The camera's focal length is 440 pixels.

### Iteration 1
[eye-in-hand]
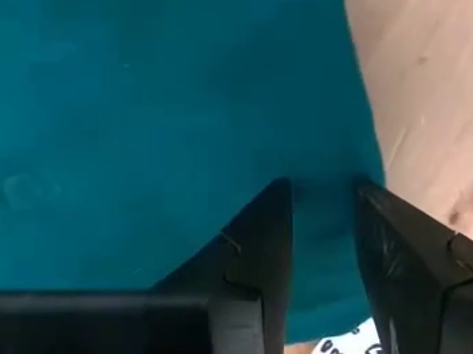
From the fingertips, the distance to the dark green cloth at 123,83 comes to 6.3 cm.

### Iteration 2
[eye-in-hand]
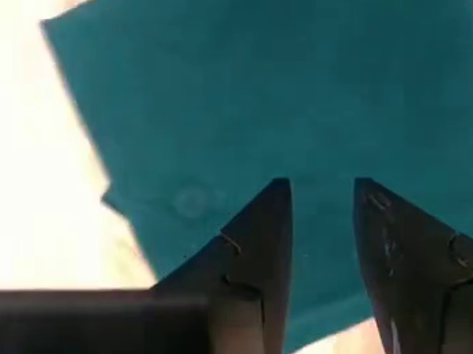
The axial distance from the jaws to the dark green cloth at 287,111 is 2.8 cm.

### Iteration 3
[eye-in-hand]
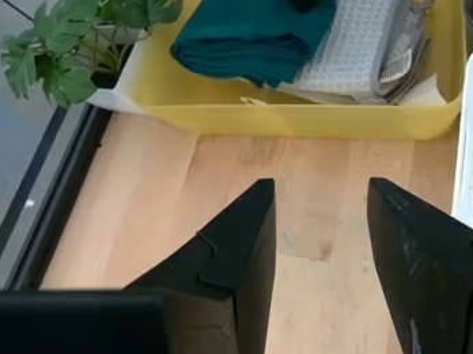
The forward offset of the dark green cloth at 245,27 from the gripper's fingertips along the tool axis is 23.6 cm.
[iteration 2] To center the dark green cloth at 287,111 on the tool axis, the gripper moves 0.7 cm left and 1.1 cm up.

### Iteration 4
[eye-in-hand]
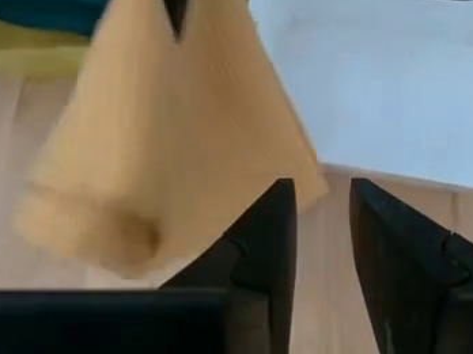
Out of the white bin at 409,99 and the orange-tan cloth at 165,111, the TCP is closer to the orange-tan cloth.
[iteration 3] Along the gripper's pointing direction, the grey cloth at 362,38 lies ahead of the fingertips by 22.6 cm.
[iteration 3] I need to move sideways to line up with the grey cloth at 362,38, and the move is 5.2 cm right.
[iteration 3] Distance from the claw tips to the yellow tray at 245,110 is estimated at 21.8 cm.
